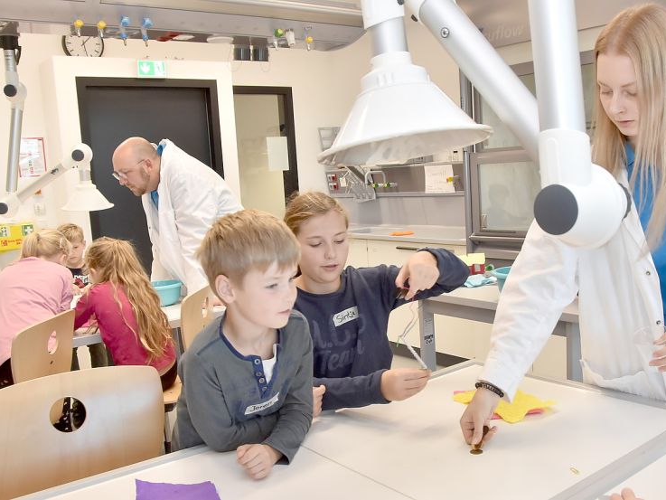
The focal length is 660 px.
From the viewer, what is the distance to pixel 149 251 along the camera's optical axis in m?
5.35

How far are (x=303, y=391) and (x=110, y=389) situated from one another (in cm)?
49

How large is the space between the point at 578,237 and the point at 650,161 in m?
0.94

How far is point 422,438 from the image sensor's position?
1285 mm

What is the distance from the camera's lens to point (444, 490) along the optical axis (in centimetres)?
106

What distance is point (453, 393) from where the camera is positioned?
5.08 ft

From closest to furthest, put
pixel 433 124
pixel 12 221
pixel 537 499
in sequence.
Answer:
pixel 433 124, pixel 537 499, pixel 12 221

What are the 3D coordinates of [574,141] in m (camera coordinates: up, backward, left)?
(0.09, -0.51, -0.19)

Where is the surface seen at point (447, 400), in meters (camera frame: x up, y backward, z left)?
(-0.35, -1.50, -0.26)

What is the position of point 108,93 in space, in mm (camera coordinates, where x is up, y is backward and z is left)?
(1180, -5080, 1687)

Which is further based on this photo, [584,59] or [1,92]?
[1,92]

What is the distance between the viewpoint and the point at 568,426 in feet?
4.23

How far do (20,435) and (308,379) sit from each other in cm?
64

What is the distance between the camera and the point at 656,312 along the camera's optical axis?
4.39 feet

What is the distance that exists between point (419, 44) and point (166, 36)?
4305mm

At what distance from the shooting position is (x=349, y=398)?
146 centimetres

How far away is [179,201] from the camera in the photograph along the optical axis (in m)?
3.37

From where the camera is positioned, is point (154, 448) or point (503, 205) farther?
point (503, 205)

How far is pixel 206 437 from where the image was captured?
51.3 inches

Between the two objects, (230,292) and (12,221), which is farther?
(12,221)

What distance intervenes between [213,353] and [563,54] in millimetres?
992

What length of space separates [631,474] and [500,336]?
0.36m

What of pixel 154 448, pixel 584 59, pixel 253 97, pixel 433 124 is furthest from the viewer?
pixel 253 97
